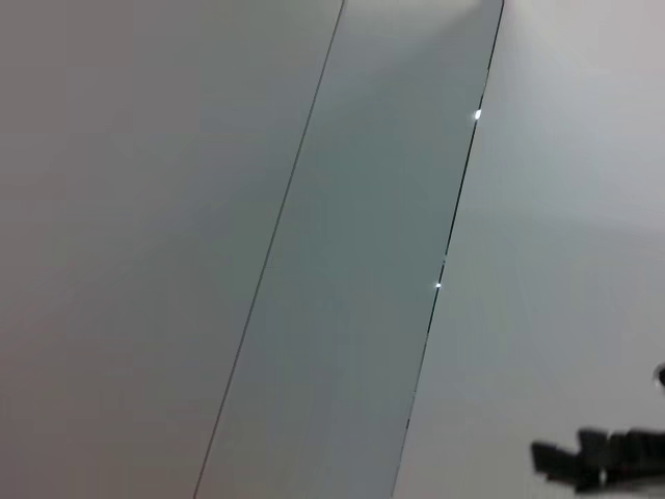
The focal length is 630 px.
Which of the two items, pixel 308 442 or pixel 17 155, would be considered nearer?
pixel 17 155

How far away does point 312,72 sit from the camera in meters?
0.67

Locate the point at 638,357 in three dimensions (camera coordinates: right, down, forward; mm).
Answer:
(387, 130, 792)

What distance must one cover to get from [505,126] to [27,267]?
774 mm

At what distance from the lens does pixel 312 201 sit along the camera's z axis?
0.68 metres

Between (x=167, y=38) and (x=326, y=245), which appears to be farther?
(x=326, y=245)

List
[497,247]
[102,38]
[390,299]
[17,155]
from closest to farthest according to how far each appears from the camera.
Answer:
1. [17,155]
2. [102,38]
3. [390,299]
4. [497,247]

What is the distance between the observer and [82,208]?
455 mm

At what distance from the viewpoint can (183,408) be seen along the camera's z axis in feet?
1.79

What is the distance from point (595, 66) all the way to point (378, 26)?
0.38 meters

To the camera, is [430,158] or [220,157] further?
[430,158]

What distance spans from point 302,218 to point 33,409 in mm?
323

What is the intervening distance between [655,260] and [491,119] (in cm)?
33.6

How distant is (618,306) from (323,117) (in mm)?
456

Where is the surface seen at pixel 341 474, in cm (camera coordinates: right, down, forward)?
(1.9, 26.8, 76.7)

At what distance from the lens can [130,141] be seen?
484mm

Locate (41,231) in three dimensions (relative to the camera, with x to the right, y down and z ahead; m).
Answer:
(-0.192, -0.014, 0.431)

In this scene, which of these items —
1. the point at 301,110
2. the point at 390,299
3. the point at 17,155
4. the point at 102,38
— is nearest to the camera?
the point at 17,155

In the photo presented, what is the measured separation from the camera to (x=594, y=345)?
2.691 ft

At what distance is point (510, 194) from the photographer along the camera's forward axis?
0.95 metres

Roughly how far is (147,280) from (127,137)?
11.2cm

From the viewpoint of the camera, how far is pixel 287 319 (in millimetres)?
656

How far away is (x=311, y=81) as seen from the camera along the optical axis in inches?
26.17
